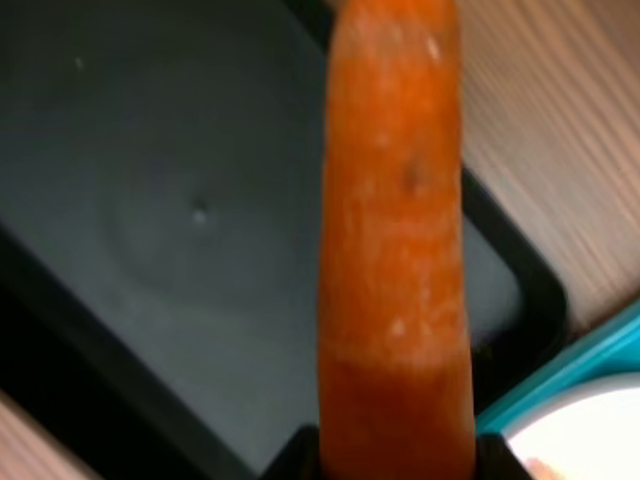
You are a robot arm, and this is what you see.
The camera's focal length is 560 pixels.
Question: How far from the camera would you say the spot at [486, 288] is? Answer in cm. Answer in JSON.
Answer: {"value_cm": 23.5}

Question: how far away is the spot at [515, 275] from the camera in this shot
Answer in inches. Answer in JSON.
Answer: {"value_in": 9.2}

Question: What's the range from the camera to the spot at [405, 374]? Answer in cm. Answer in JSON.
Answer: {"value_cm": 7.8}

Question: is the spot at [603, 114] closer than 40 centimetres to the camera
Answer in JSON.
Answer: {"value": true}

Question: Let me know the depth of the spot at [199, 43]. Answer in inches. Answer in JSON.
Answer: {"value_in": 9.1}

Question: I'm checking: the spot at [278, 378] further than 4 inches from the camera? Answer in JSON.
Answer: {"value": true}

